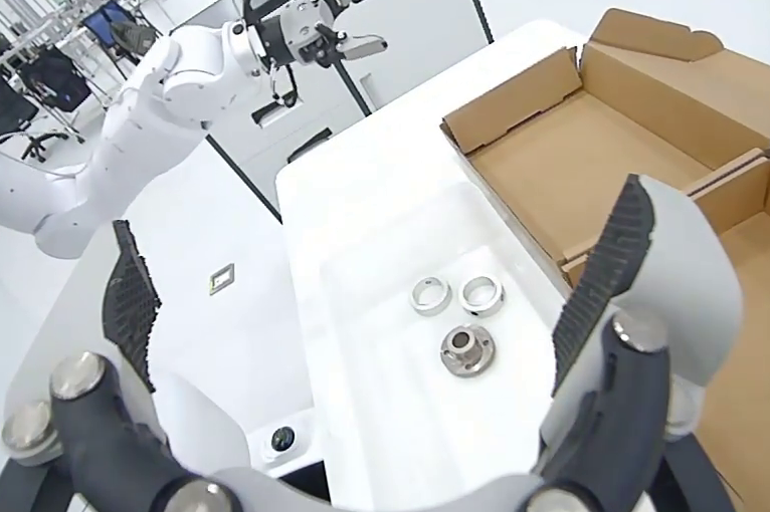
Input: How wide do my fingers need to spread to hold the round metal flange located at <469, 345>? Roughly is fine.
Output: 0.05 meters
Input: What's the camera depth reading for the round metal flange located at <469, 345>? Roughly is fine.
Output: 0.47 meters
